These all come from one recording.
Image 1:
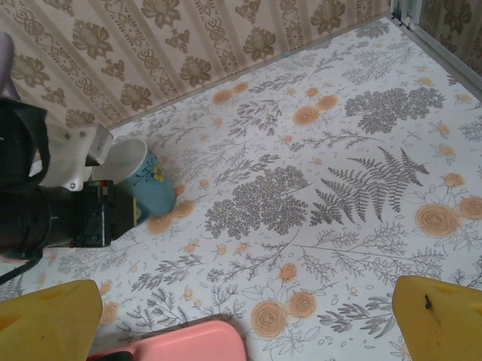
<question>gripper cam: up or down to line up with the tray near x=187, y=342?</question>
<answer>down</answer>
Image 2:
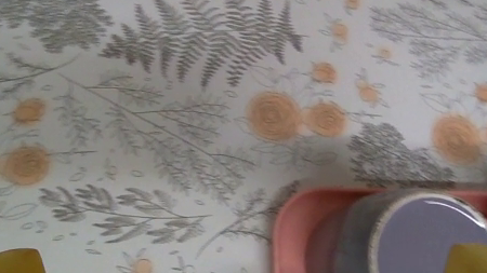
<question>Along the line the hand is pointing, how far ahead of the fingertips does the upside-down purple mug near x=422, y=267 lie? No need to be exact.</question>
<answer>8 centimeters</answer>
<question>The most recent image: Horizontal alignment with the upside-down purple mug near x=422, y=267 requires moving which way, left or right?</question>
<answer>right</answer>
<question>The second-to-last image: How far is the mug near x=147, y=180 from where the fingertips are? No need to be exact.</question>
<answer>31 centimeters</answer>
